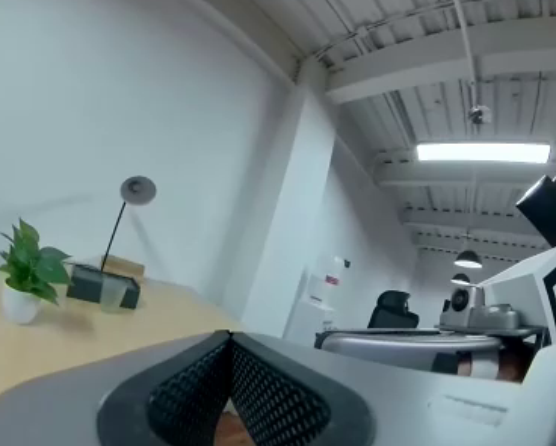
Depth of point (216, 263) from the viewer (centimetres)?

151.8 cm or so.

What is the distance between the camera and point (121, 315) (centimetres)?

Roughly 56.7 cm from the viewpoint.

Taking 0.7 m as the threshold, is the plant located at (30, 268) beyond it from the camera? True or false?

false

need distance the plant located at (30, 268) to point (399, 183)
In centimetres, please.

approx 386.5 cm

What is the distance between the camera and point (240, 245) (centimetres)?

166.2 cm, roughly.

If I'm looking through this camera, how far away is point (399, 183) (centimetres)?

Its depth is about 331.6 cm.

